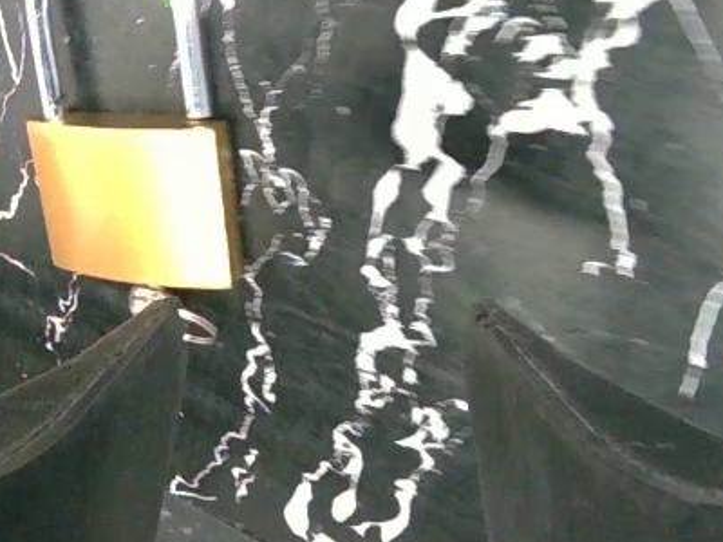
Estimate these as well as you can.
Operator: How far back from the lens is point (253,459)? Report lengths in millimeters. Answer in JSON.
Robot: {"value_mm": 284}
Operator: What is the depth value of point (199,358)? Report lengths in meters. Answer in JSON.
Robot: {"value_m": 0.271}
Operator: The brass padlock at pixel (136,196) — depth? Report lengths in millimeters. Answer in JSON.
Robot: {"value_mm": 228}
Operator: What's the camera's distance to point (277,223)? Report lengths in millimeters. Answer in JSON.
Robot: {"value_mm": 236}
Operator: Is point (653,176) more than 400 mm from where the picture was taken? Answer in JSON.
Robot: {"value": false}
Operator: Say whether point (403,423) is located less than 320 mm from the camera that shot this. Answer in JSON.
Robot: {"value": true}
